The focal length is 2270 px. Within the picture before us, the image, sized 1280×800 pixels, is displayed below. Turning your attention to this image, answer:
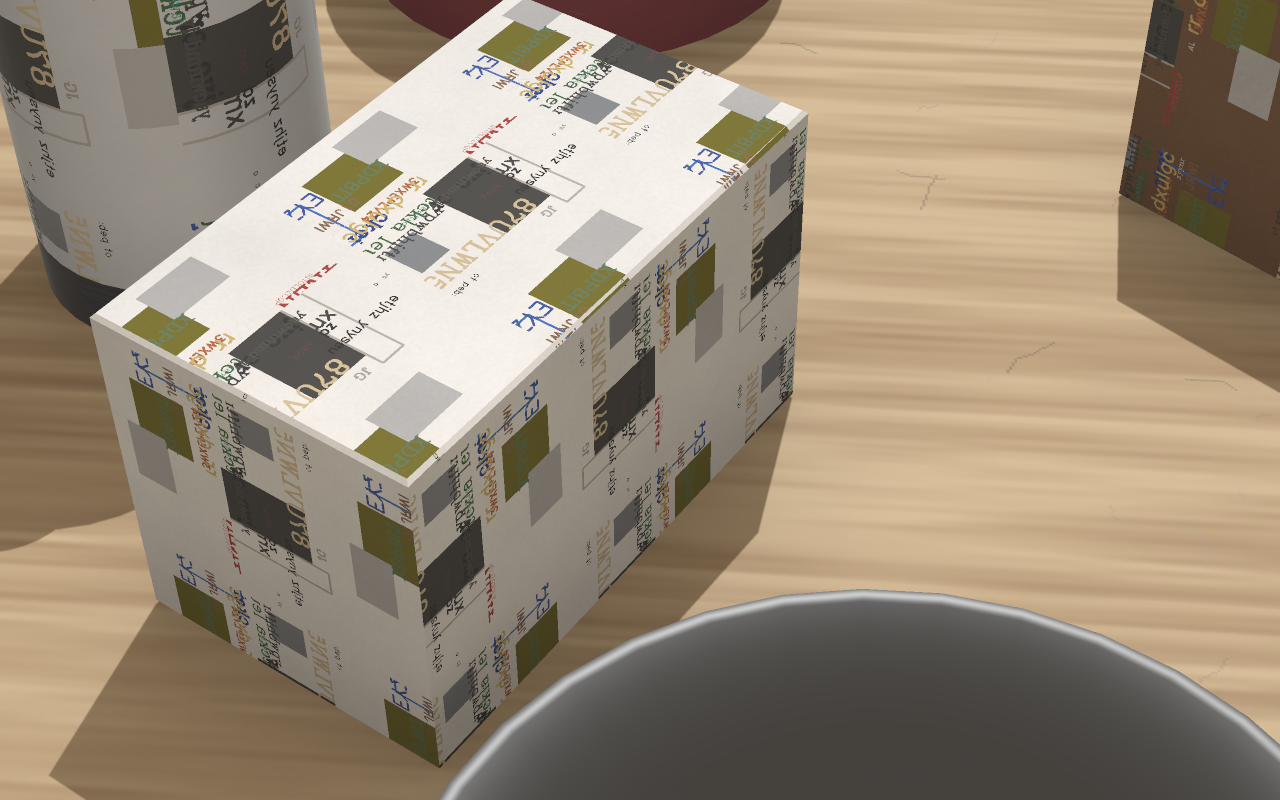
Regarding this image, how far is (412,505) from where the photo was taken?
35.5 centimetres

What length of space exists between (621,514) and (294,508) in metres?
0.071

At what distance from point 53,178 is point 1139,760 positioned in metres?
0.241

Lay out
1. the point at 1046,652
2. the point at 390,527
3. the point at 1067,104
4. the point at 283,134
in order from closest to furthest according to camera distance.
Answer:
the point at 390,527 < the point at 1046,652 < the point at 283,134 < the point at 1067,104

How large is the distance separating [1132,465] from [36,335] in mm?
232

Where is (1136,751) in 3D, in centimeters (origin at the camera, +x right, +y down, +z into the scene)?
(8.5, 6.0, 38.6)

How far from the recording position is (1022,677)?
395 millimetres

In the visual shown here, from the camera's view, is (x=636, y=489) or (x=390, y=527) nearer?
(x=390, y=527)

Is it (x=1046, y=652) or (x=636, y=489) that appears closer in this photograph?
(x=1046, y=652)

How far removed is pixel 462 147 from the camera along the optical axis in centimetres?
41.2

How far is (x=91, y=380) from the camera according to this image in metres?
0.475

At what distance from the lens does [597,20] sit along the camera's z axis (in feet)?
1.796

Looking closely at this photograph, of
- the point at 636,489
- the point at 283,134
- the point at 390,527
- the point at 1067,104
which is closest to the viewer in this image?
the point at 390,527

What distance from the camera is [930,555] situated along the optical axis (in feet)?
1.439

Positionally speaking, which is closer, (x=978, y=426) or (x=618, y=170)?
(x=618, y=170)

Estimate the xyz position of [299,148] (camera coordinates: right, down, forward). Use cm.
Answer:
(-7.0, -5.2, 46.9)

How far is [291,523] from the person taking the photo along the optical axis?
15.00 inches

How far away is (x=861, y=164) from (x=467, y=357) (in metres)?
0.180

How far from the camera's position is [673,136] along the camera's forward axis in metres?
0.414

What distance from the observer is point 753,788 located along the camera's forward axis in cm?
39.0

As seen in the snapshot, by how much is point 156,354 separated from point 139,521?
5.2 cm

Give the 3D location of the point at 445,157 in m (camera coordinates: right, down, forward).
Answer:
(-0.035, -0.044, 0.410)

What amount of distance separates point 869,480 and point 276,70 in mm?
144
